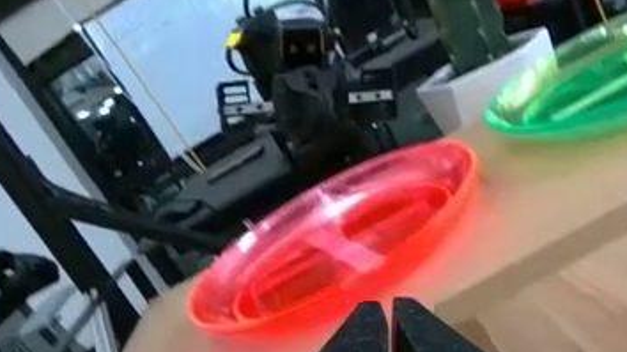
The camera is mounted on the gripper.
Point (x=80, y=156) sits 3.7 meters from the camera.
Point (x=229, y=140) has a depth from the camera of 3.3 meters.
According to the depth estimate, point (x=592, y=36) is 0.3 meters from the camera.
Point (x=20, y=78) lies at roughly 3.7 meters from the camera.
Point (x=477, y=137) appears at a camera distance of 0.3 meters.
